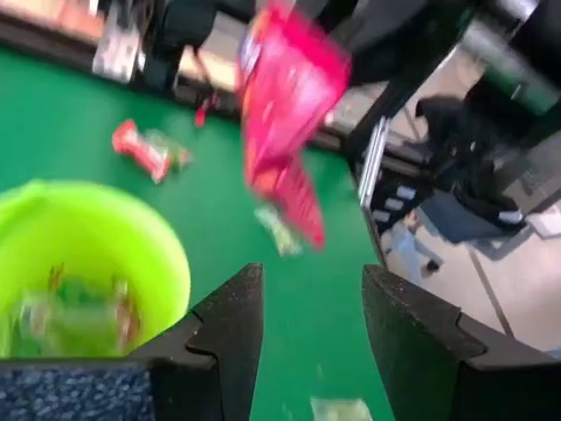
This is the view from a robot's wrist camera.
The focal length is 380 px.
Could you check if the spot at [288, 342] is closer to the camera than 60 cm? Yes
What's the camera's distance to the spot at [255, 223]? Tell me briefly. The spot at [255, 223] sits 50.3 cm from the camera.
distance from camera to the spot at [554, 118]? Answer in a sentence. The range from the camera to the spot at [554, 118] is 15.0 cm.
Estimate how far from the lens the packet at [283, 107] is. Answer in a sentence. The z-distance from the camera to the packet at [283, 107] is 11.4 cm.
what is distance between the packet at [283, 107] and the spot at [255, 223]
Answer in a sentence. The direct distance between the packet at [283, 107] and the spot at [255, 223] works out to 39.3 cm.
